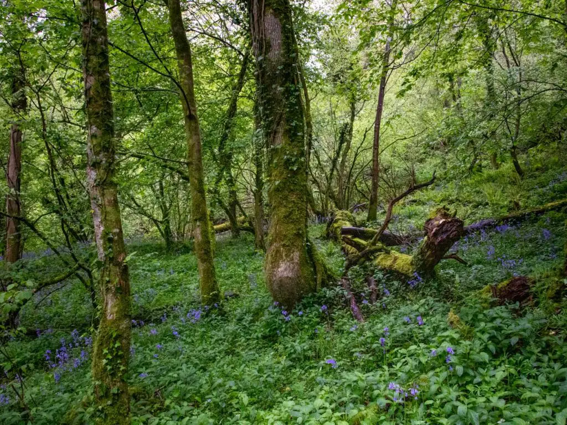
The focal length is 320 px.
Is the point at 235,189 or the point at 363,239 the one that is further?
the point at 235,189

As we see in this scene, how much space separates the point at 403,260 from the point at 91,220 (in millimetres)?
5656

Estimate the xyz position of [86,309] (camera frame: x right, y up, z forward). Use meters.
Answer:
(-4.91, -2.40, 7.90)

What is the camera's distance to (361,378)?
113 inches

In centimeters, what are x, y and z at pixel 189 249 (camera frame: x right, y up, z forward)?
(-428, -167, 1441)

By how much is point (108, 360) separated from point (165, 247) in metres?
12.6

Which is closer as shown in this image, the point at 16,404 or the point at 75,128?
the point at 16,404

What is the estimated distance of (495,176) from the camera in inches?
511

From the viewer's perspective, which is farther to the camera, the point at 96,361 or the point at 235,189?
the point at 235,189

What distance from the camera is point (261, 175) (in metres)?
10.8

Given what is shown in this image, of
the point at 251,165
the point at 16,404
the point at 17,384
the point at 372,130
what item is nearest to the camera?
the point at 16,404

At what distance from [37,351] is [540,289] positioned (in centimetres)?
818

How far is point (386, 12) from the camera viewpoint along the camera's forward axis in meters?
5.81

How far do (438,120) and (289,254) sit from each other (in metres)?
12.7

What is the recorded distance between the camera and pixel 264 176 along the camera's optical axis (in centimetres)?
620

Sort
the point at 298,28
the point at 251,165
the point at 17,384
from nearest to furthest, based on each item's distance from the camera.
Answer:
1. the point at 17,384
2. the point at 298,28
3. the point at 251,165

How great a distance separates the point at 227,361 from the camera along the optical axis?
403cm

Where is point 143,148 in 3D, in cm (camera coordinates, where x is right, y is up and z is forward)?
(-397, 182, 899)

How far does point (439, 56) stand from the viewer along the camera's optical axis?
22.9ft

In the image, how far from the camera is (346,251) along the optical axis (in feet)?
27.4

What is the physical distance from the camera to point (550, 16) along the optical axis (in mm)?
7883

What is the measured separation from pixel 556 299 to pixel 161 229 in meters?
15.9

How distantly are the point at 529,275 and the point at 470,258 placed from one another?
2.44m
